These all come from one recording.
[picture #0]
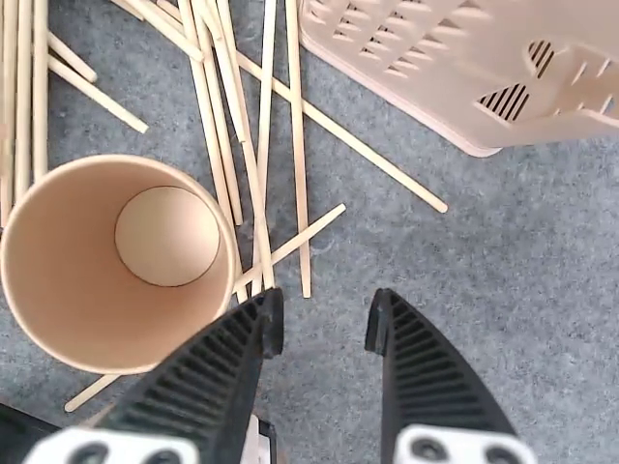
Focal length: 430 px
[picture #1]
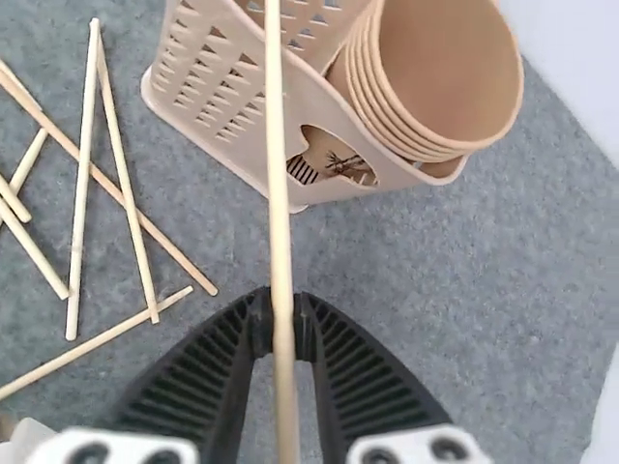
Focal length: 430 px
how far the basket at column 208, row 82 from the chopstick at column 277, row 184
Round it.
4 inches

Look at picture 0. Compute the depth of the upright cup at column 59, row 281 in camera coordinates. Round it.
7 inches

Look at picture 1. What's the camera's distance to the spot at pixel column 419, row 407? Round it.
3 inches

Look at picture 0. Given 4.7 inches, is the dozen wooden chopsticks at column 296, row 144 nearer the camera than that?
nope

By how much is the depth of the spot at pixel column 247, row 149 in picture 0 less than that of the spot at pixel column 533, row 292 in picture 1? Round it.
9 inches

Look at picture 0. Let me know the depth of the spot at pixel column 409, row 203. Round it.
10 inches

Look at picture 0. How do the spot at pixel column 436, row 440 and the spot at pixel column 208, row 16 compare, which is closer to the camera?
the spot at pixel column 436, row 440

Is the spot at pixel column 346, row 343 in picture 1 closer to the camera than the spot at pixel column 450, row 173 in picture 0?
yep

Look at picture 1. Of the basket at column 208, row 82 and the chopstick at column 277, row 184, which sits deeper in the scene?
the basket

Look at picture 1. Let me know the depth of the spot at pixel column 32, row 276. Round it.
10 inches

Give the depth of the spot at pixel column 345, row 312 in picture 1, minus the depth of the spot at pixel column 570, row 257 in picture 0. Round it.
3 inches

